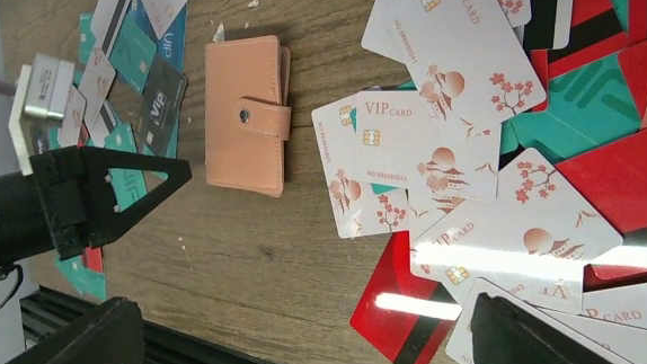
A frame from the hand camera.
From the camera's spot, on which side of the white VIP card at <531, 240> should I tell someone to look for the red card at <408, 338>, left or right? Left
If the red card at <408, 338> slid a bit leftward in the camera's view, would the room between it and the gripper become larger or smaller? Smaller
